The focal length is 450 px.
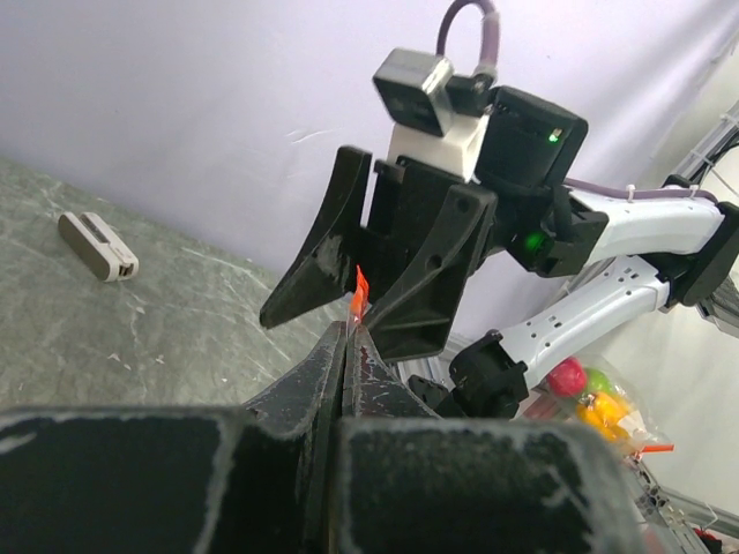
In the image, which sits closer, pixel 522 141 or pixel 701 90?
pixel 522 141

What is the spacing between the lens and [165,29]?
0.563m

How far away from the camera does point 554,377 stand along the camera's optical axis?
86.8 centimetres

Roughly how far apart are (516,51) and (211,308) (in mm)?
542

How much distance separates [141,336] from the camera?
46.2cm

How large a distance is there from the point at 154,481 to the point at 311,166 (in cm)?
66.7

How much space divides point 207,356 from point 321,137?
13.67 inches

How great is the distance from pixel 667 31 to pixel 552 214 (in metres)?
0.507

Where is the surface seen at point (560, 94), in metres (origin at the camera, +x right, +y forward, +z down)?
(0.287, 0.669, -0.278)

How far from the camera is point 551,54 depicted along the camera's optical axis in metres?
0.637

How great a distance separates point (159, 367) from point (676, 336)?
3.083 feet

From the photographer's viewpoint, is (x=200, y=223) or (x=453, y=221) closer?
(x=453, y=221)

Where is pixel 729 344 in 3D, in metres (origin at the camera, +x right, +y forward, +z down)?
(0.742, 0.918, 0.132)

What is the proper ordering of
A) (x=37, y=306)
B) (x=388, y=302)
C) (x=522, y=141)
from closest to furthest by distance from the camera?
(x=388, y=302) < (x=522, y=141) < (x=37, y=306)

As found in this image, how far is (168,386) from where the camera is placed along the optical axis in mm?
431

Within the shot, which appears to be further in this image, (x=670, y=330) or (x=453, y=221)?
(x=670, y=330)

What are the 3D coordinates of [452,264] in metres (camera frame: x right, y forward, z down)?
(0.047, 0.255, -0.009)

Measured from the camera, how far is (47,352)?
0.391 metres

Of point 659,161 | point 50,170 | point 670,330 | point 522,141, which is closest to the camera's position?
point 522,141

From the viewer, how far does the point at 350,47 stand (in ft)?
1.952

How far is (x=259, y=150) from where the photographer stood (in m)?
0.652

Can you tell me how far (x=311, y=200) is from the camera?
0.699 meters

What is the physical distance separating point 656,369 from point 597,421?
0.735ft
